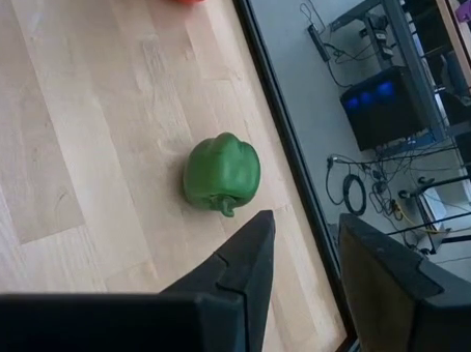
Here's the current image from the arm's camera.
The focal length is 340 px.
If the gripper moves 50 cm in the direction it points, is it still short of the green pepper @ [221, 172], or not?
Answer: Nope
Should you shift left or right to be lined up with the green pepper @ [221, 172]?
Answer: left
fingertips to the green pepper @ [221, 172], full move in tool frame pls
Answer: Left by 6.9 cm, down by 6.7 cm, forward by 21.7 cm
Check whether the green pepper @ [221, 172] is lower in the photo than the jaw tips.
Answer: Nope
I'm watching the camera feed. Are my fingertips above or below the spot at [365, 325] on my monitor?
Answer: Above
